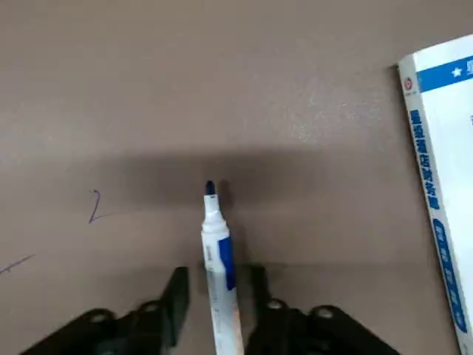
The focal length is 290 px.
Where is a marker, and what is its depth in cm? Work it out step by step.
Pixel: (217, 240)
Opposite edges: (205, 269), (234, 266)
Size in the image = sqrt((234 - 205)^2 + (269 - 266)^2) = 29 px
Physical size ≈ 1.5 cm
Distance from the camera = focal length * physical size / size in the image = 290 * 1.5 / 29 = 15.0 cm
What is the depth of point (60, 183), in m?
0.168
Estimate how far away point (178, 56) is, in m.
0.151
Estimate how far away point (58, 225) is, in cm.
17.1
